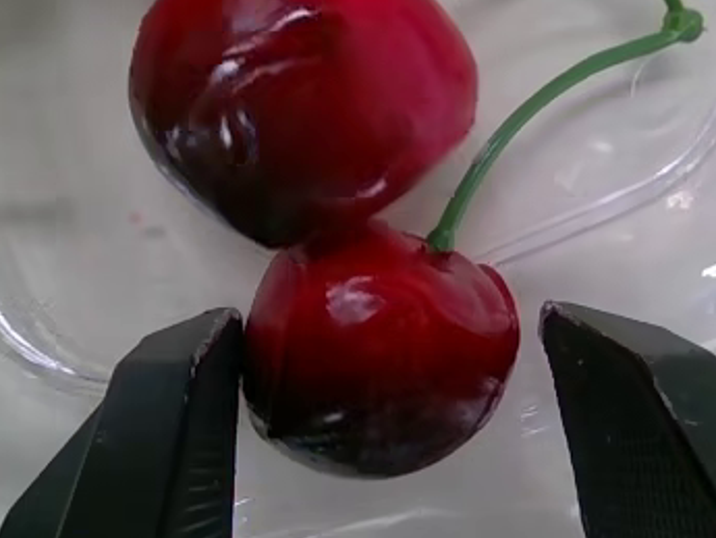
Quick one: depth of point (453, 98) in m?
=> 0.084
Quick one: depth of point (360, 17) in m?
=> 0.076
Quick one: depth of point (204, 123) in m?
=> 0.077
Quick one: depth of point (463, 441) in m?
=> 0.094
